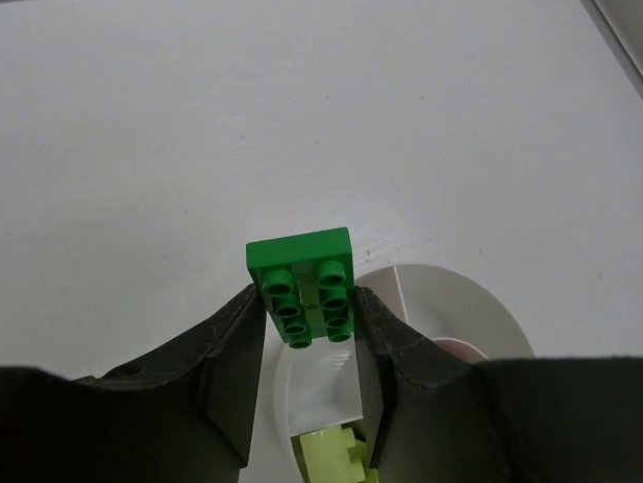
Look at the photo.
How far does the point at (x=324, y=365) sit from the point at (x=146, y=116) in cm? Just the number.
23.5
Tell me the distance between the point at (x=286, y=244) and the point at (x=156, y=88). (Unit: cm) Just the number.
27.1
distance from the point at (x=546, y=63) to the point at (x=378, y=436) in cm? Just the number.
48.2
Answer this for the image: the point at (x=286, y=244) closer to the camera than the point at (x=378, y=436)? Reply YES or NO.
NO
